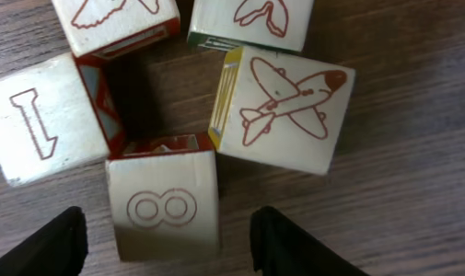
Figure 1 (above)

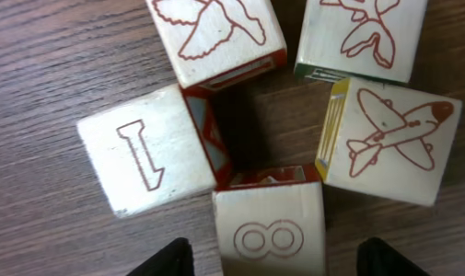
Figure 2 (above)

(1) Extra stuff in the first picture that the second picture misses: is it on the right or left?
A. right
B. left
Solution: A
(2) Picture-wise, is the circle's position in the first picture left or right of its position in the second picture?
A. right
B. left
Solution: B
